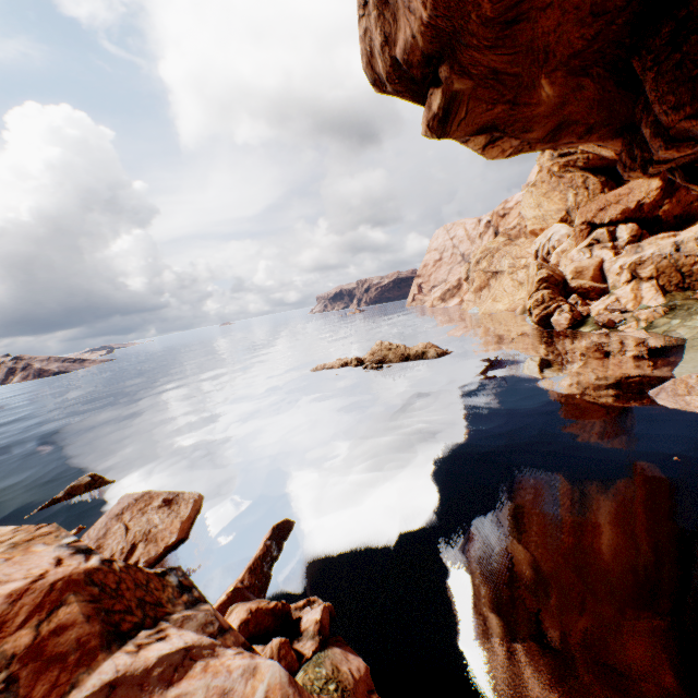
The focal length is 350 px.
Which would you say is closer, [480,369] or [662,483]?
[662,483]

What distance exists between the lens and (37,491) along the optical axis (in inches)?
914

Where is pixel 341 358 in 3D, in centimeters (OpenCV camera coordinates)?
(-103, 135, 5072)

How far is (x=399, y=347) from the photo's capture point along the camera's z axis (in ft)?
134

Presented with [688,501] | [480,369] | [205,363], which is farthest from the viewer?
[205,363]

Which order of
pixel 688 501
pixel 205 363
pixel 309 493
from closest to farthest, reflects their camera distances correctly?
pixel 688 501
pixel 309 493
pixel 205 363

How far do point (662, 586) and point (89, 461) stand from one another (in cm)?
3350

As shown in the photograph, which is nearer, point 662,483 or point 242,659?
point 242,659

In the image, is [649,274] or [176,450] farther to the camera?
[649,274]

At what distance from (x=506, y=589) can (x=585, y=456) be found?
848cm

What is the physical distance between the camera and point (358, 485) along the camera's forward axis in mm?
16578

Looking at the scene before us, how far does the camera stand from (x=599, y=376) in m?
24.5

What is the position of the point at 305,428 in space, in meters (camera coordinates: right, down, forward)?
(-3.14, 5.77, 25.45)

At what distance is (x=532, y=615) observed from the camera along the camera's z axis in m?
9.02

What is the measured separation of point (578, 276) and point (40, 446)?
62493mm

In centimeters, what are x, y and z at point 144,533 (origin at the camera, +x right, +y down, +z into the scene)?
(-791, 715, 1350)

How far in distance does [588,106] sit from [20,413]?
78292 millimetres

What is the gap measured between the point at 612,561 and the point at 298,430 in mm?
18938

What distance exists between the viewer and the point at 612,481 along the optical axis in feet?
44.4

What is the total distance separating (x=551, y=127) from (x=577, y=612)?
914 inches

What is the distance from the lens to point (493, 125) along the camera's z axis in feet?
69.0

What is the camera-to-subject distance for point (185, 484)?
20.1 metres

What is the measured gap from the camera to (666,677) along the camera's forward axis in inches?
285
